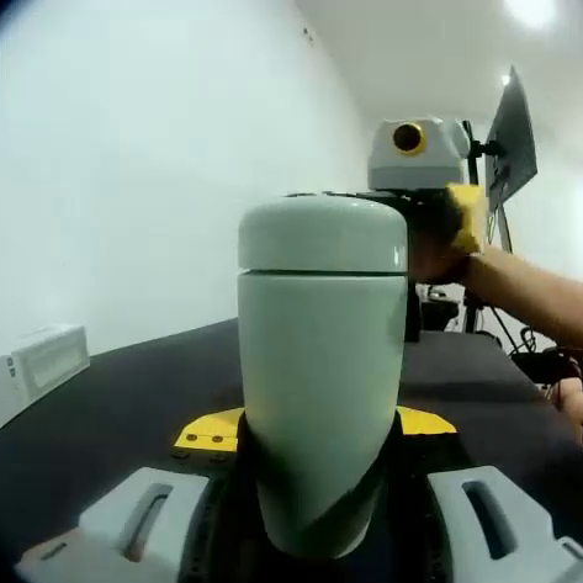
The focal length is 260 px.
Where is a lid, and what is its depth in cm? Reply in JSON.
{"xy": [305, 233], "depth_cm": 6.6}
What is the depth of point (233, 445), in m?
0.077
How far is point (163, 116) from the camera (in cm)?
40.8
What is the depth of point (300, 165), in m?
1.027
